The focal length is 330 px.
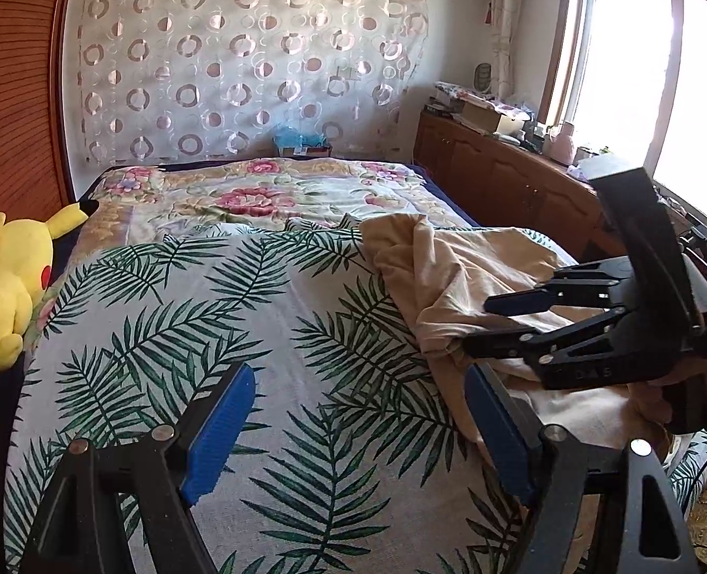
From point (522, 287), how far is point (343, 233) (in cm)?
20.5

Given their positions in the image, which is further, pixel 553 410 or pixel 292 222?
pixel 292 222

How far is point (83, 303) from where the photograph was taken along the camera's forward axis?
222mm

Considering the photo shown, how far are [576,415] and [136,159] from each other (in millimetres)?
2175

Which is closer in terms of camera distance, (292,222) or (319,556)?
(319,556)

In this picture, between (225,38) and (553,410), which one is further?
(225,38)

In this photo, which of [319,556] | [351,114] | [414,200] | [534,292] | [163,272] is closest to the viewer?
[319,556]

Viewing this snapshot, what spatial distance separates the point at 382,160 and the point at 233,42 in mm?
1245

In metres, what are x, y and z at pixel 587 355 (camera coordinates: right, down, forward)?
(0.115, 0.034, 0.128)

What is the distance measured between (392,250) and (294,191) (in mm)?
880

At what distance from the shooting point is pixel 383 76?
1.736 m

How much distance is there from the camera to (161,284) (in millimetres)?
262

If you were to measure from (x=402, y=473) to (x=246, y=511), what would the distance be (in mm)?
91

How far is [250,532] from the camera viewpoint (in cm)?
12.7

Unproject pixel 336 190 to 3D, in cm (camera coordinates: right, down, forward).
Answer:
(-6.2, -35.4, 115.8)

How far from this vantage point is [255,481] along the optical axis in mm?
151

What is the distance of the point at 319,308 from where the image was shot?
26.9 cm

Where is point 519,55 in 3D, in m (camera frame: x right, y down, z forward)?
(1.056, -1.486, 1.491)

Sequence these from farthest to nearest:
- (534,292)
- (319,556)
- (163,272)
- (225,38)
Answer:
(225,38), (163,272), (534,292), (319,556)

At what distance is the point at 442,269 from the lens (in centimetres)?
25.9

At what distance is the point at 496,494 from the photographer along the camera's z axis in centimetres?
15.7

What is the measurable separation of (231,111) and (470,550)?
204.4cm

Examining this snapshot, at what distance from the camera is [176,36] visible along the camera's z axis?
1.185 m
